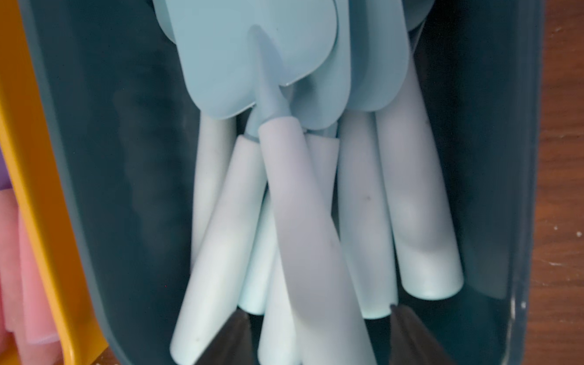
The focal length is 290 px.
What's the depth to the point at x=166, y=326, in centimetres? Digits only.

15.5

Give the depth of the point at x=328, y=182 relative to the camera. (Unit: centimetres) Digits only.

12.5

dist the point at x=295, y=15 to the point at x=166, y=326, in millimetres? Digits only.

150

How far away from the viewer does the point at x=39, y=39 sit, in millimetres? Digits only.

103

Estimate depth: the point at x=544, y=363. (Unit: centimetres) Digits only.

15.9

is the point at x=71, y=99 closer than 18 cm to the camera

Yes

